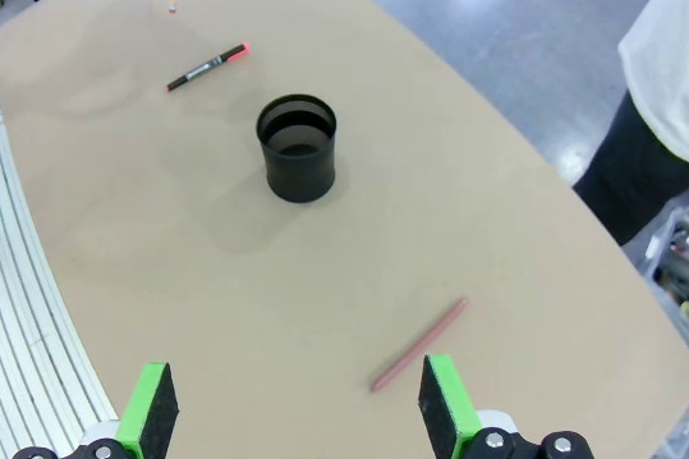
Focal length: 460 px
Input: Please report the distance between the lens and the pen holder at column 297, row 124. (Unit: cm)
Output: 50.7
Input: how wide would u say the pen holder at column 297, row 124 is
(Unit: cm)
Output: 7.1
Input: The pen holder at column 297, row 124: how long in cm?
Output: 12.2
